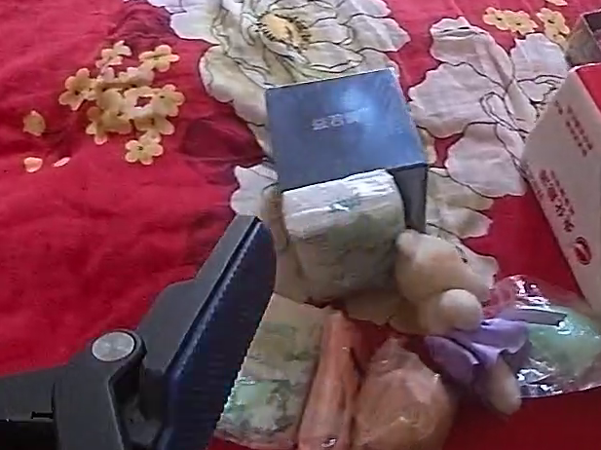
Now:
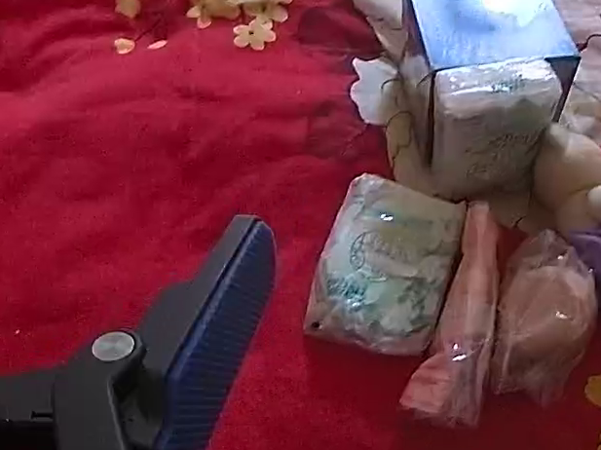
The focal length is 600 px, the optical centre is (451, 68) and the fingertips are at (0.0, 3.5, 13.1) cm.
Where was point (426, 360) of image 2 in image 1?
out of view
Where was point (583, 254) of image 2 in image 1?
[433, 358]
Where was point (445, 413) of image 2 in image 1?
out of view
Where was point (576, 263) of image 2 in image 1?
[421, 368]
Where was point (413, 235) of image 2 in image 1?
[279, 341]
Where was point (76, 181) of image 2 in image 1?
out of view
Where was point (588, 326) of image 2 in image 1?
[438, 426]
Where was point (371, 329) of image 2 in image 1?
[242, 428]
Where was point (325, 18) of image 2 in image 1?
[208, 129]
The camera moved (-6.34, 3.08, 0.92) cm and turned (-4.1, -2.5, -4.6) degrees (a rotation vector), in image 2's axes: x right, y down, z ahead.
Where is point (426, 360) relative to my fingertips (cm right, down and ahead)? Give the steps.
Same point in image 1: out of view, so can't triangulate
Depth by eye ≈ 22.1 cm
Right of the camera ≈ -1.0 cm
Down from the camera ≈ 11.8 cm
Offset = (right, down, depth) − fingertips = (-1.0, 11.8, 22.1) − (0.0, 3.5, 13.1) = (-1.0, 8.3, 9.0) cm
Between the fingers? no
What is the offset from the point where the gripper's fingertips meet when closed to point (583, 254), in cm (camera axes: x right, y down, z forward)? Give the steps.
Same point in image 1: (433, 358)
Lens distortion: too large to triangulate
Depth by eye ≈ 25.1 cm
Right of the camera ≈ 5.8 cm
Down from the camera ≈ 8.2 cm
Offset = (right, down, depth) − fingertips = (5.8, 8.2, 25.1) − (0.0, 3.5, 13.1) = (5.8, 4.7, 12.0) cm
Between the fingers? no
